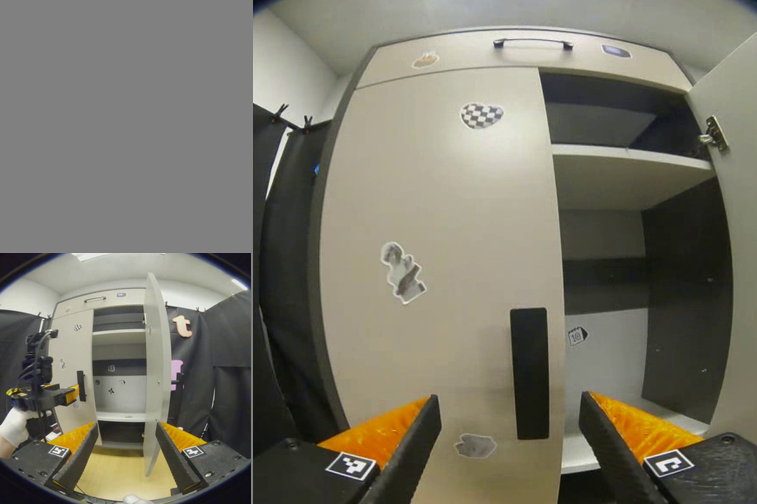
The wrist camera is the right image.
Give the depth of the black vertical handle at (530, 372) relative to the camera.
Answer:
approx. 21.3 cm
Give the depth of point (595, 157) relative to the camera.
Answer:
approx. 31.0 cm
Give the depth of point (700, 309) relative to the camera.
Answer:
approx. 34.2 cm
Give the depth of point (296, 315) relative to the camera.
Answer:
approx. 64.1 cm
